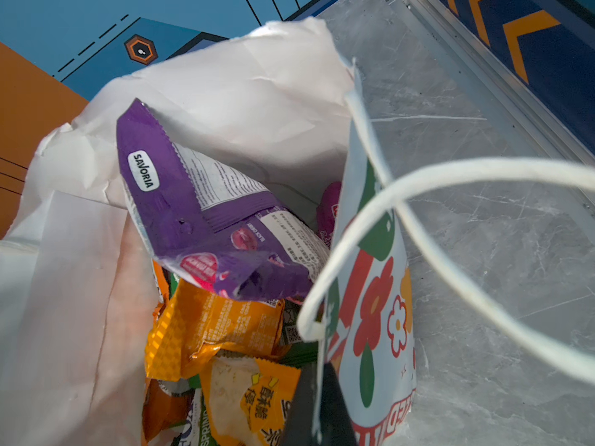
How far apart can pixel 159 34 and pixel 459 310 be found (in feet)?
1.872

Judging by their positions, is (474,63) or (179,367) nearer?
(179,367)

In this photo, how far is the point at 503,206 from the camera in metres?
0.291

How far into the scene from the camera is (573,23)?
10.32 inches

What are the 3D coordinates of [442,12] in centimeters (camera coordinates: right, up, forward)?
(24.4, 33.0, 44.9)

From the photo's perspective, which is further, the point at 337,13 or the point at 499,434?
the point at 337,13

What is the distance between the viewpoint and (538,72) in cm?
33.4

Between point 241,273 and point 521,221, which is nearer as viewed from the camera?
point 241,273

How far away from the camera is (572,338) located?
239mm

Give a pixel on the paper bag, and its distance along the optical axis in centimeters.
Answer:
(368, 323), 11.8 centimeters

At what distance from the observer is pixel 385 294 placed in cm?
13.1

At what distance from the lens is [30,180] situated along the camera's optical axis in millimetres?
154

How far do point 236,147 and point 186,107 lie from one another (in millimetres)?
33

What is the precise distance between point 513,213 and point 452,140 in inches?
4.19

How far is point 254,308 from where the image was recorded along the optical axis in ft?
0.534

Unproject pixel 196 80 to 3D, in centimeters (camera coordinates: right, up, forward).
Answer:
(-4.7, 6.3, 13.6)

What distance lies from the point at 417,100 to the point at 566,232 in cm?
22.2

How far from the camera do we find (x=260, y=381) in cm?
13.8
